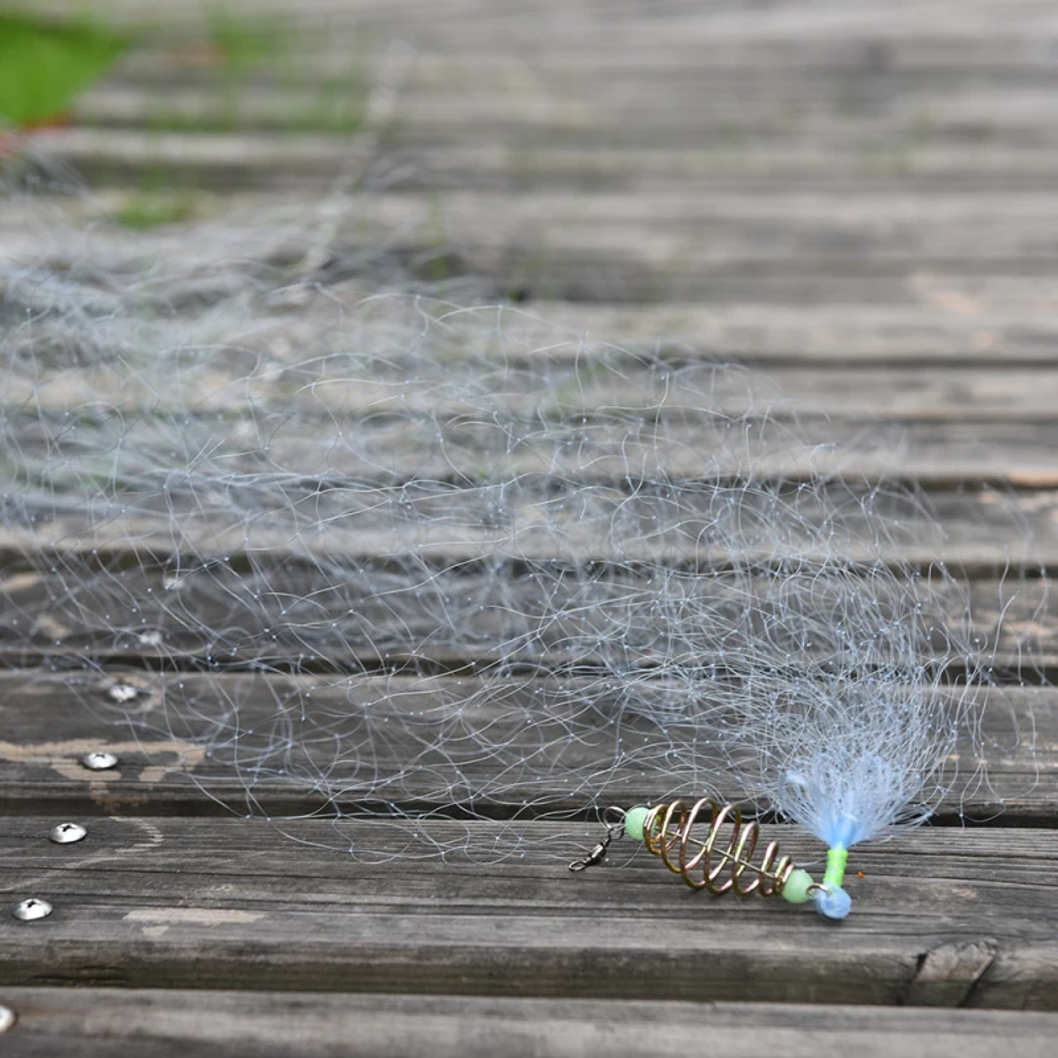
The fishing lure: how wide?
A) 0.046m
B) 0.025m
B
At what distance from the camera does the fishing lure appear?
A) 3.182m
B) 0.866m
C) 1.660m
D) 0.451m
D
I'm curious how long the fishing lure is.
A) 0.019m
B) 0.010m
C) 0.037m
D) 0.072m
D
